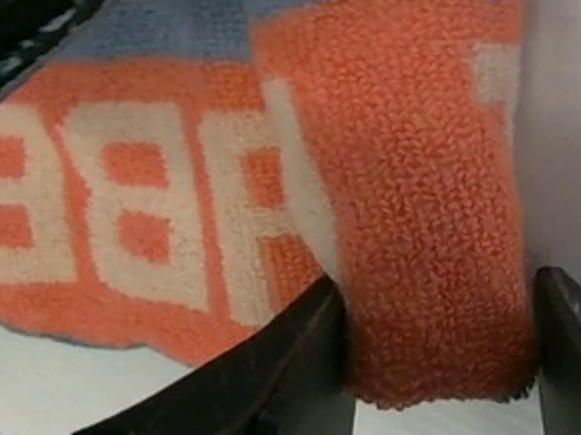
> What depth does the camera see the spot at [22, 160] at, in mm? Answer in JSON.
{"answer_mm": 184}
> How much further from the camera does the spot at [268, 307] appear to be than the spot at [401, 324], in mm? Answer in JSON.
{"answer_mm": 28}
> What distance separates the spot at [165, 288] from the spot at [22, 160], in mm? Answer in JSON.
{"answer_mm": 42}
